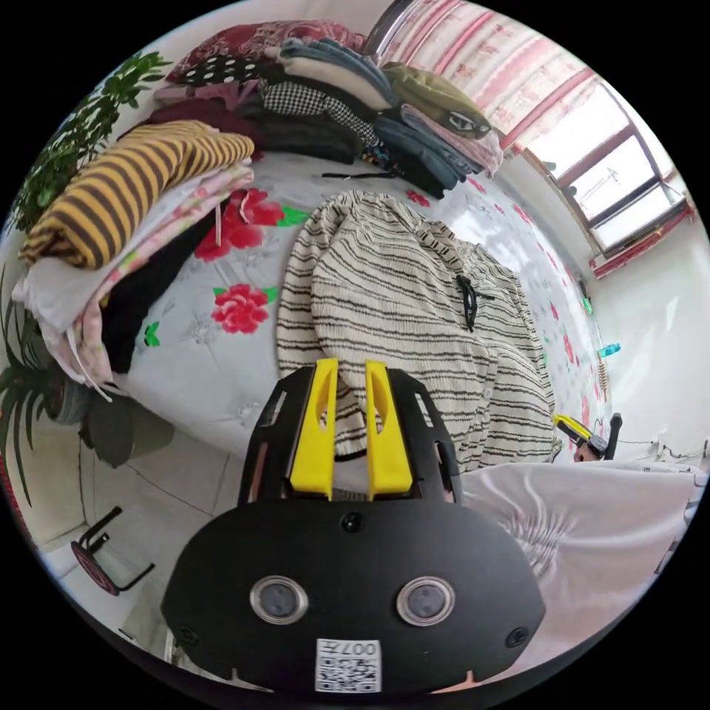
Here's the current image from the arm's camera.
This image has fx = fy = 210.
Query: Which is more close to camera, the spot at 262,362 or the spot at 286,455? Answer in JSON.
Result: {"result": "spot at 286,455"}
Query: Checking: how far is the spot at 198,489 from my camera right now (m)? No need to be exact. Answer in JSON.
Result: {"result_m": 0.74}
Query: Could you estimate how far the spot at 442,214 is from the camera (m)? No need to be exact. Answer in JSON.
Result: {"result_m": 0.51}
